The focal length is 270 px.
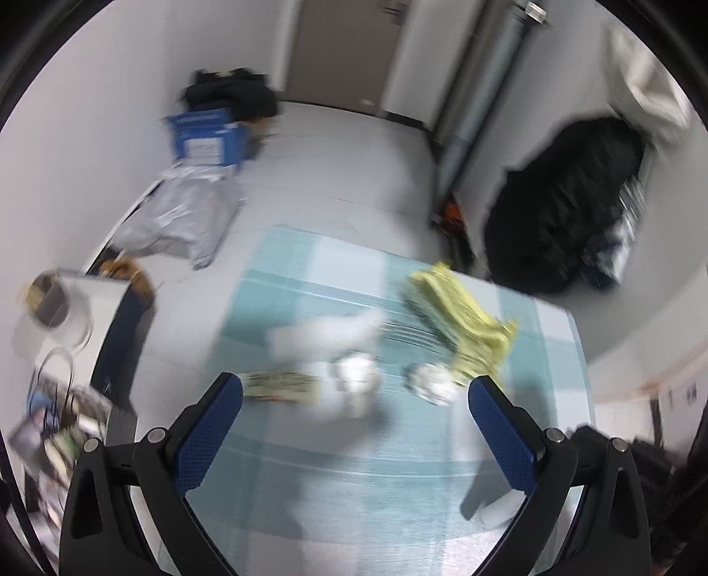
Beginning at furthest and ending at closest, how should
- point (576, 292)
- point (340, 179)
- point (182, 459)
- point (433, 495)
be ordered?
point (340, 179) > point (576, 292) > point (433, 495) > point (182, 459)

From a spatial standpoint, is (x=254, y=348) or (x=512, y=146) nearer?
(x=254, y=348)

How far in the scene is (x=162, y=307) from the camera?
627mm

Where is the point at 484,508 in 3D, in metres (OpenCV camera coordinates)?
(0.111, 0.176, 0.162)

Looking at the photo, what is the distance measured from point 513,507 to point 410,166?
158.7cm

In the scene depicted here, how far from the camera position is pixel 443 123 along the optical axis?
5.272 feet

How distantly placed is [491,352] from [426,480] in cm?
12.7

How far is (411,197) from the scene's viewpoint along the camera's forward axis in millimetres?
1191

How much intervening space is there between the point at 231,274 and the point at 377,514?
736mm

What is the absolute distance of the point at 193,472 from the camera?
5.9 cm

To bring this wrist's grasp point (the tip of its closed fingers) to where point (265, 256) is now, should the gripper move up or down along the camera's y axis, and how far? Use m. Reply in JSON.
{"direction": "up", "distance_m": 0.079}

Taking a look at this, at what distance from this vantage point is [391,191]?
118.2 cm

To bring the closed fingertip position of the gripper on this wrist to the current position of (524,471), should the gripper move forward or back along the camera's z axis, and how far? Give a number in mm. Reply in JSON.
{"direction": "back", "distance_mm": 74}

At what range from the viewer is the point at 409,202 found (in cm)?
116.3

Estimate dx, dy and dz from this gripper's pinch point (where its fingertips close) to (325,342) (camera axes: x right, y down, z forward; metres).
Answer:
(-0.020, -0.007, 0.056)

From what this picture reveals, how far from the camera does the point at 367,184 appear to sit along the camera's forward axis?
1176 millimetres

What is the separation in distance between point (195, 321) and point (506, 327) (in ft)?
2.276

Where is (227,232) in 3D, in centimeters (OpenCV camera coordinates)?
(-42.3, -23.2, 82.8)

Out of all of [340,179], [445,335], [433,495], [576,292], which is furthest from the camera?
[340,179]

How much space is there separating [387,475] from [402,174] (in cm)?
141.4

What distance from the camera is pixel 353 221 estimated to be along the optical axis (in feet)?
3.259

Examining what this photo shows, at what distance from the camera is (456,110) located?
1.473 meters

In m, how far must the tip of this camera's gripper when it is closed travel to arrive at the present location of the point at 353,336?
0.063

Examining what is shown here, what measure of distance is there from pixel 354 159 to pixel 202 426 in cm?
147.4

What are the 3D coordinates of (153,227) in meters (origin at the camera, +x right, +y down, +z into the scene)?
(-0.571, -0.211, 0.602)

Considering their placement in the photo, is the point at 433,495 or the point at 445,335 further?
the point at 445,335
